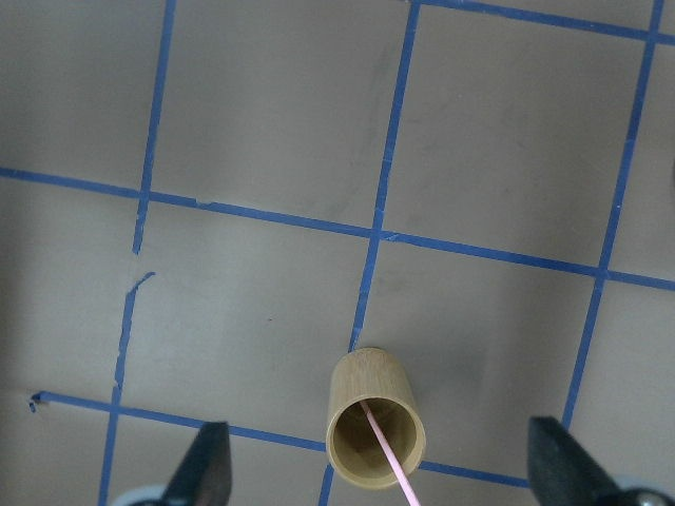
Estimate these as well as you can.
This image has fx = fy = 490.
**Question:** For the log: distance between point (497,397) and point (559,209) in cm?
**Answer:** Point (497,397) and point (559,209) are 20.7 cm apart.

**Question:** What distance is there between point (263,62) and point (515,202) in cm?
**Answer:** As the crow flies, point (263,62) to point (515,202) is 29.2 cm.

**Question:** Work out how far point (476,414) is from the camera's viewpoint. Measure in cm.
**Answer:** From where the picture was taken, point (476,414) is about 52.2 cm away.

